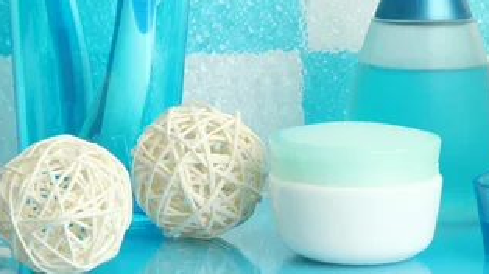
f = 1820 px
Determine the length of the jar lid at (354, 154).
(A) 3.2 centimetres (B) 11.2 centimetres (C) 6.0 centimetres
Answer: C
Report the depth value at the jar lid at (354, 154).
(A) 64.7 centimetres (B) 30.0 centimetres
Answer: A
For this image, determine the depth of the toothbrush holder glass at (95, 30).
(A) 106.4 centimetres (B) 153.3 centimetres (C) 51.2 centimetres (D) 73.8 centimetres
Answer: D
